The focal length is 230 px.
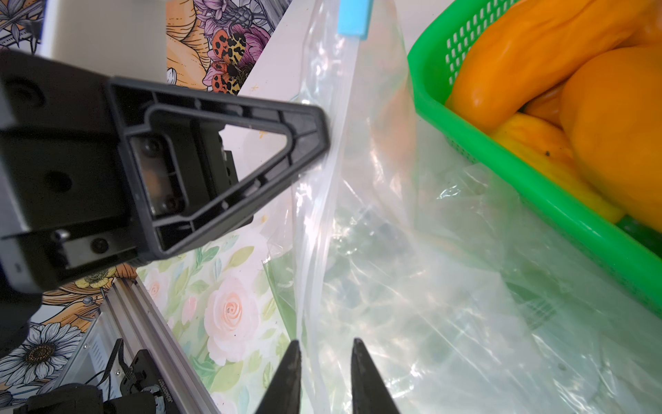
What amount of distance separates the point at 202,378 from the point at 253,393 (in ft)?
0.32

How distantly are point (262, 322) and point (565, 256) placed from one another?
326 millimetres

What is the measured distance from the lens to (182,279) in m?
0.41

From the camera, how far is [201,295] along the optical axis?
0.38 m

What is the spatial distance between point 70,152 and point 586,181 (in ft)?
0.97

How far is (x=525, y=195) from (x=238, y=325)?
346 millimetres

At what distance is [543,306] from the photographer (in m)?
0.19

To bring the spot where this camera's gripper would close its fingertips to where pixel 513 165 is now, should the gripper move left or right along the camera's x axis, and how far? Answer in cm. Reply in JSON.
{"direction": "right", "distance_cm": 12.3}

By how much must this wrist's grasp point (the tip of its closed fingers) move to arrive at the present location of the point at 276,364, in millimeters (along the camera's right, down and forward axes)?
(-60, 119, 190)

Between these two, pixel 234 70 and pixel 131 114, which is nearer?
pixel 131 114

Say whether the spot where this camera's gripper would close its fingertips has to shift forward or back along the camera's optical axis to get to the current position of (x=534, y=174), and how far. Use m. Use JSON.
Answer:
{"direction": "forward", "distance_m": 0.049}

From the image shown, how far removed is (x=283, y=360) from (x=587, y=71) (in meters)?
0.25

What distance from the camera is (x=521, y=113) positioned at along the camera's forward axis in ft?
0.67

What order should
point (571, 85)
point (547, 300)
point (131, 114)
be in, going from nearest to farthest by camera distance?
1. point (131, 114)
2. point (571, 85)
3. point (547, 300)

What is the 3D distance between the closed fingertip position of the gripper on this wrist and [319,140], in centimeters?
7.7

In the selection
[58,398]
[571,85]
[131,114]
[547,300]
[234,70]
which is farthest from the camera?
[234,70]

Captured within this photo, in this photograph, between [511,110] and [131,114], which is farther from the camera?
[511,110]

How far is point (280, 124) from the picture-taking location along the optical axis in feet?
0.29

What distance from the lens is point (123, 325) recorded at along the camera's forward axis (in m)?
0.45

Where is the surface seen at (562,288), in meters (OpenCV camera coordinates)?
(0.194, 0.055, 0.188)

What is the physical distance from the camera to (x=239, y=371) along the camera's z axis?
1.003ft

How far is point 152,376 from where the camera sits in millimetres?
365

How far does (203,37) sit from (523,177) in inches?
23.76

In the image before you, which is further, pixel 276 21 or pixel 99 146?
pixel 276 21

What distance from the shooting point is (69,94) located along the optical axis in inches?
3.19

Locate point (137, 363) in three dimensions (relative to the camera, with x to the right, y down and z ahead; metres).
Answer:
(-0.315, 0.230, 0.389)

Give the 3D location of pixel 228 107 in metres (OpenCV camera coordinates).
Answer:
(-0.038, -0.040, 0.091)
